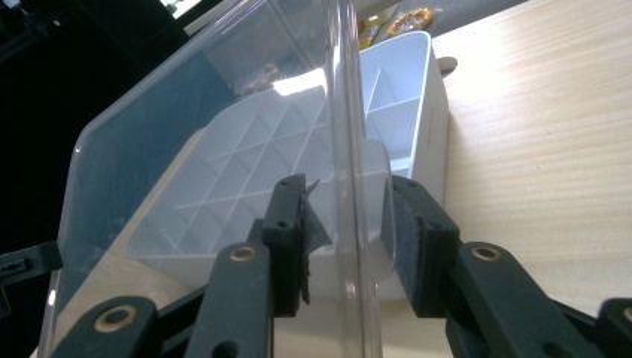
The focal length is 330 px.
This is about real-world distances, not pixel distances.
(1) Measure how far point [441, 330] and point [379, 251] are from each other.
Solution: Looks like 14.8 cm.
(2) Any idea how far point [446, 96] is from point [392, 251]?
Solution: Estimated: 26.6 cm.
(3) what is distance of point [595, 245] to the camera
Solution: The depth is 18.7 cm.
(4) Tell me how far into the scene point [49, 137] sits, measured from the camera.
Solution: The depth is 142.6 cm.
(5) I'd like to know the distance between point [49, 137] and point [410, 124].
Solution: They're about 170.4 cm apart.
